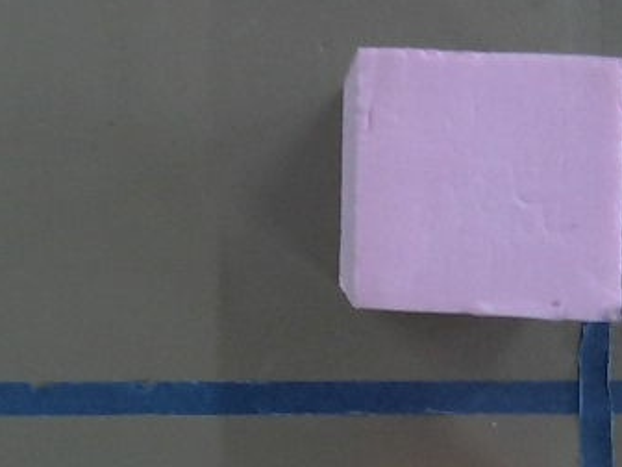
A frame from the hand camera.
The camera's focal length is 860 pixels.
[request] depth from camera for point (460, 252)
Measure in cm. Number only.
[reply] 19.8
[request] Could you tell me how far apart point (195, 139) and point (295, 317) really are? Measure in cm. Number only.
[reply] 6.1
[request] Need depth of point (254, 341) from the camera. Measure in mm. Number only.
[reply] 257
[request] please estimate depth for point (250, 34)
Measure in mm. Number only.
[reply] 253
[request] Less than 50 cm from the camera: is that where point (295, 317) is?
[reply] Yes
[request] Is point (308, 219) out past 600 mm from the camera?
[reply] No
